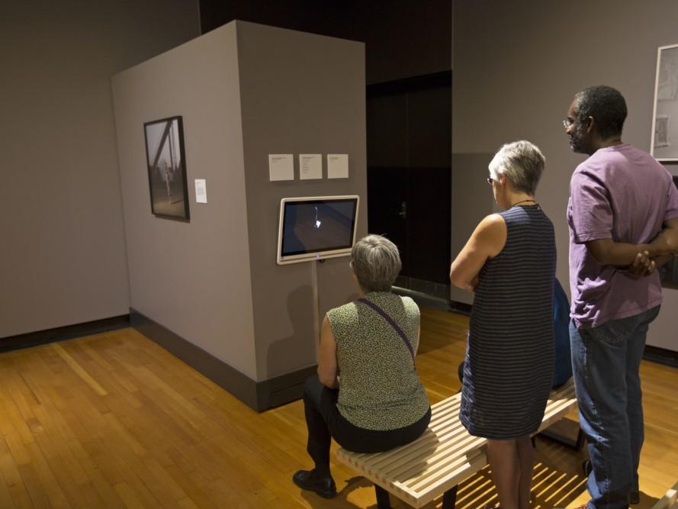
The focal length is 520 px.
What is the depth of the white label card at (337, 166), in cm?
359.4
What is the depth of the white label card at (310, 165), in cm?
344.7
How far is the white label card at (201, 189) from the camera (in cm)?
368.4
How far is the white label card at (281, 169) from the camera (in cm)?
330.7
